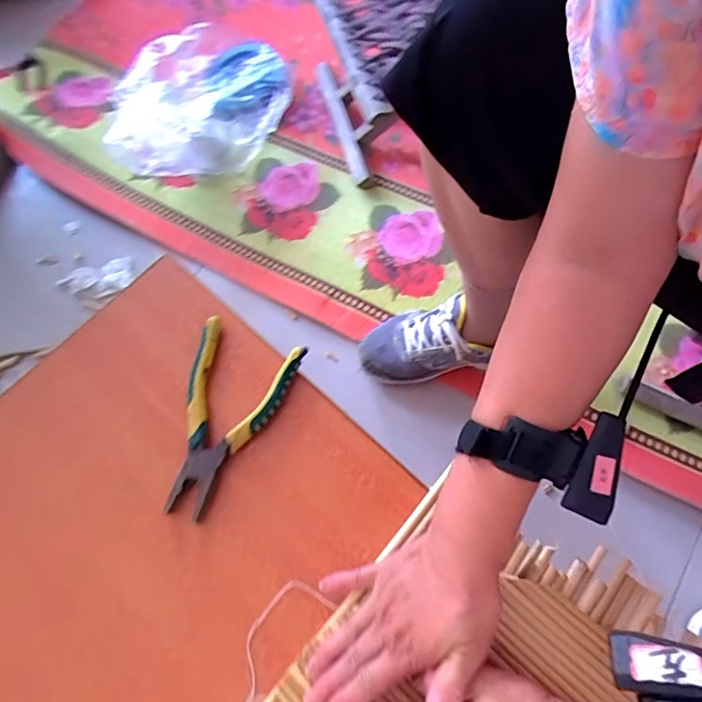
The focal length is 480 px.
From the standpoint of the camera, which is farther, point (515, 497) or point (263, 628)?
point (263, 628)

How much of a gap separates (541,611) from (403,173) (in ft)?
2.208

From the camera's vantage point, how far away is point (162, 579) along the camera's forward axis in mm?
416

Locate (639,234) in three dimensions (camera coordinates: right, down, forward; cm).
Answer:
(16.7, -6.7, 27.9)

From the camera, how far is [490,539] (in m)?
0.320

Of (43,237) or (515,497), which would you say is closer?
(515,497)

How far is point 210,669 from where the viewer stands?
39.0cm

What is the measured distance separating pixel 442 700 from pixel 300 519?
17.5 cm

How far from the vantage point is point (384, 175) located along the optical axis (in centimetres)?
80.8

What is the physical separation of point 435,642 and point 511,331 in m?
0.213

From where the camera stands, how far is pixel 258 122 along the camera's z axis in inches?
30.59

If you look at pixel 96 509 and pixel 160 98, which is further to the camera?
pixel 160 98

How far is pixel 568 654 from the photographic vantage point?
35.7 centimetres

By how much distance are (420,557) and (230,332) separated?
277mm

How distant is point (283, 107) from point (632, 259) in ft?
2.220

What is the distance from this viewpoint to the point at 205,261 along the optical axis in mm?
772

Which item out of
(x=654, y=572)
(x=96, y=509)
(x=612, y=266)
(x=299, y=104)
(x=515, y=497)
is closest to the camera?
(x=612, y=266)

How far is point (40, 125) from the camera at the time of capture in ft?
2.632

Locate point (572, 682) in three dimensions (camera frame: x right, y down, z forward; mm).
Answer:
(160, 239, 348)

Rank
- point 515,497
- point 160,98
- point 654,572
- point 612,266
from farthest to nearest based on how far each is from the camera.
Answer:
point 160,98 > point 654,572 > point 515,497 > point 612,266

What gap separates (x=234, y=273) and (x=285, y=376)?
1.175ft

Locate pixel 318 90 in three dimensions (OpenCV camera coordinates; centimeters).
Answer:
(-5.8, -47.6, 88.1)

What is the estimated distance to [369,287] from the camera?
0.744 meters
